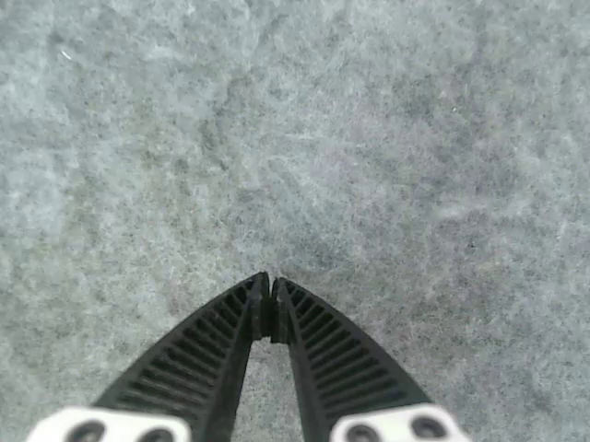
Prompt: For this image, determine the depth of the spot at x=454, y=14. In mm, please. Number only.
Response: 160

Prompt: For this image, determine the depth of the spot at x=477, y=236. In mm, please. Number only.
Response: 160

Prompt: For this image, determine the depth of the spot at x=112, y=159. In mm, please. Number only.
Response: 137

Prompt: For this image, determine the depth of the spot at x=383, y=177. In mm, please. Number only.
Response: 154

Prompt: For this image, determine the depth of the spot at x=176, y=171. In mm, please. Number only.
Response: 141

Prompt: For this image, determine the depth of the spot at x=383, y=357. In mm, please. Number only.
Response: 93

